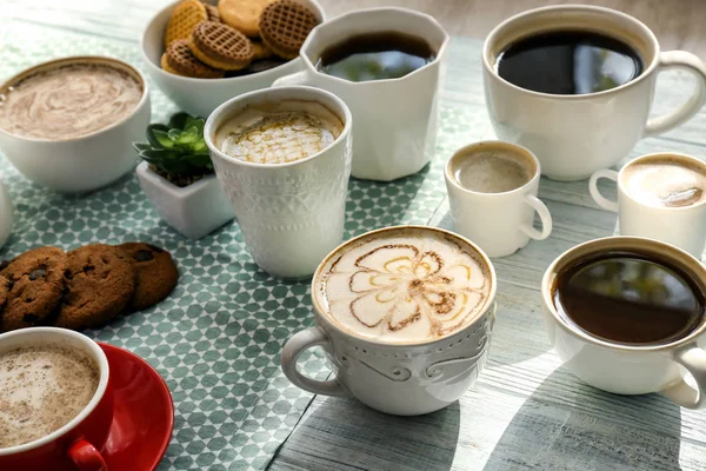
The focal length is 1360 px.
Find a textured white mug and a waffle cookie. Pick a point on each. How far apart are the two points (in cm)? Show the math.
Textured white mug: at (395, 363), depth ≈ 70.4 cm
Waffle cookie: at (220, 46), depth ≈ 94.1 cm
Gap in the image plane ≈ 22.8 cm
Depth gap = 94.1 − 70.4 = 23.7 cm
Total distance = √(gap in the image plane² + depth gap²) = √(22.8² + 23.7²) = 32.9 cm
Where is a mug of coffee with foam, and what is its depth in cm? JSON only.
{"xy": [400, 318], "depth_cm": 71.7}
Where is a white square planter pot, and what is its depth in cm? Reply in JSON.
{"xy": [187, 203], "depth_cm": 87.8}
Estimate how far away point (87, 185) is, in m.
0.936
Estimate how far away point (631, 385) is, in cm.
73.0
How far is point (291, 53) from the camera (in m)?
0.957
